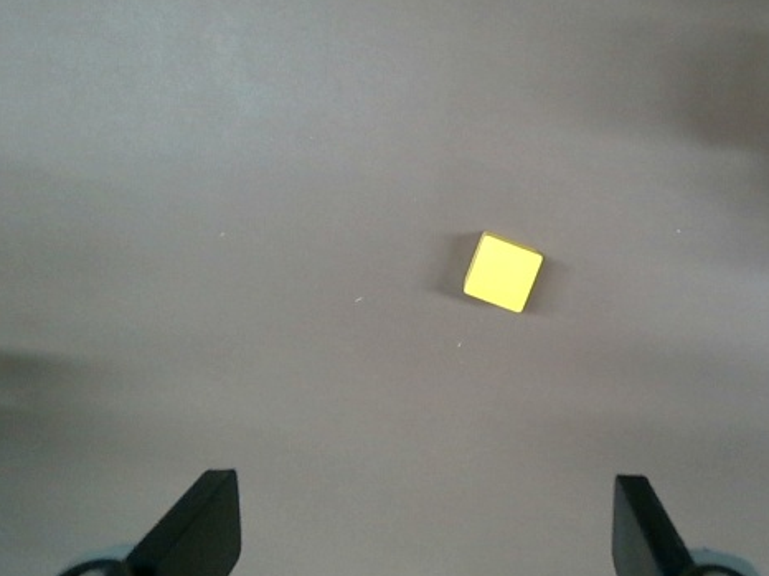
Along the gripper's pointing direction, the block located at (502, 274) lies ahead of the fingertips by 35.1 cm.
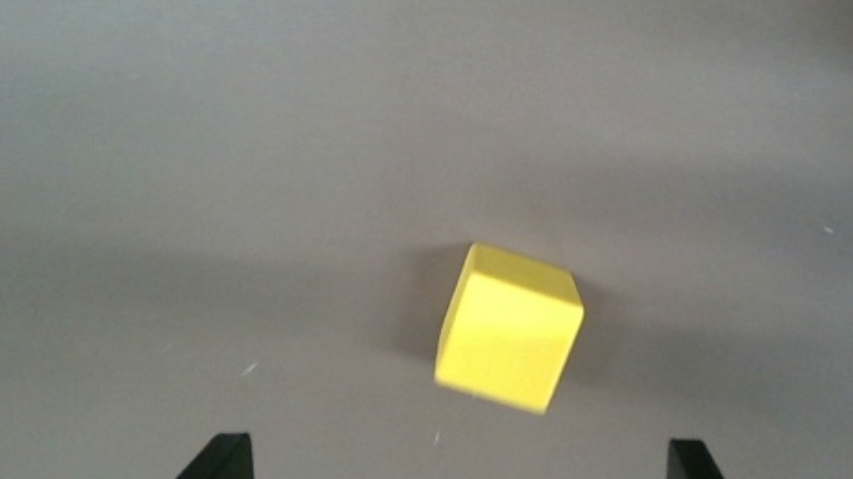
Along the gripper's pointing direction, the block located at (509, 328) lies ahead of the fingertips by 12.6 cm.
